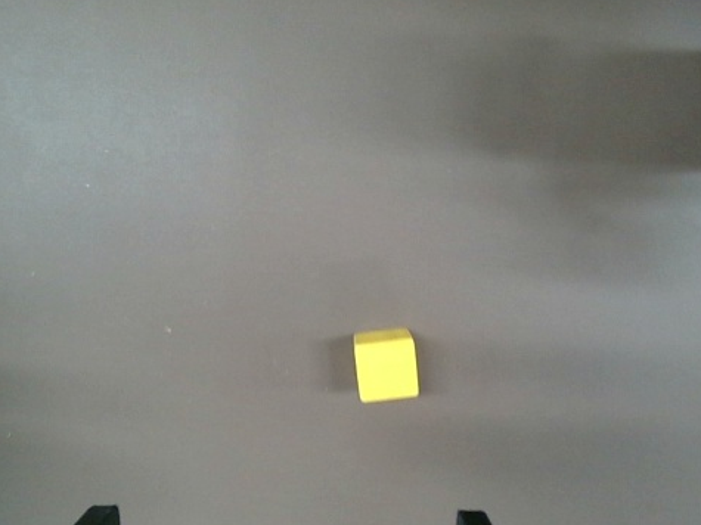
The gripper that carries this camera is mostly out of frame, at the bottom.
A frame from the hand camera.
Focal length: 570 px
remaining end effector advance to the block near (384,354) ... 0.309 meters
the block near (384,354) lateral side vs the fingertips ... right
